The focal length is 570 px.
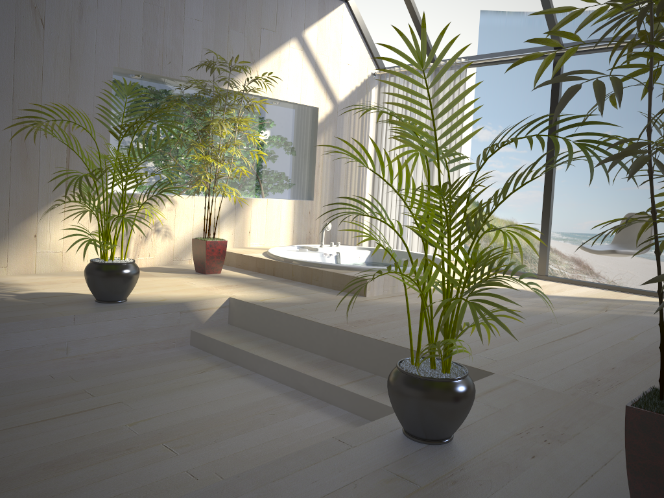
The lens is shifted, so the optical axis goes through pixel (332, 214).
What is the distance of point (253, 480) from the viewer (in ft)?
4.57

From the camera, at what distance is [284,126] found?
18.8 ft

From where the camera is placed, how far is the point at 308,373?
2759 millimetres

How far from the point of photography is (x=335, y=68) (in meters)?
6.11

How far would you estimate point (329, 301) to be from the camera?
3665 mm

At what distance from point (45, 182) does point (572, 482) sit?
384 cm

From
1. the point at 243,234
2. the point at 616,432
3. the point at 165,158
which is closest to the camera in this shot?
the point at 616,432

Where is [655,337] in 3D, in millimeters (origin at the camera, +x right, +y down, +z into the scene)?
(1798, 684, 3192)

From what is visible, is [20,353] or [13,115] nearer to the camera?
[20,353]

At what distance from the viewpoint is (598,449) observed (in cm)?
168

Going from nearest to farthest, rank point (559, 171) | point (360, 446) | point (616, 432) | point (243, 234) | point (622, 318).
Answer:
point (360, 446), point (616, 432), point (622, 318), point (243, 234), point (559, 171)

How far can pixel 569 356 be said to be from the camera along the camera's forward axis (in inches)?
106

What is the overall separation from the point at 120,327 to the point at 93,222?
1507 mm

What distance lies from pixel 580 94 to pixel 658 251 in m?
14.5

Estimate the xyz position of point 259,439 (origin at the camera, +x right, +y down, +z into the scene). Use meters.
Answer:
(-0.28, 0.87, 2.22)

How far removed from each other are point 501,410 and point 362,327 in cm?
116

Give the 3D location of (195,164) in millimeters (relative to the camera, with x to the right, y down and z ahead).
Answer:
(-1114, -409, 4684)

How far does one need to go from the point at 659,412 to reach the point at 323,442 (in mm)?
856

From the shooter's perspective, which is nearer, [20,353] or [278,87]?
[20,353]

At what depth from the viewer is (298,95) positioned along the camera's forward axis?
576cm

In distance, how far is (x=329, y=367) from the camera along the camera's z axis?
287 cm

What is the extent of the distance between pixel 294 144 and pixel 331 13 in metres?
1.45

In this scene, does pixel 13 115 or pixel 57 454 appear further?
pixel 13 115
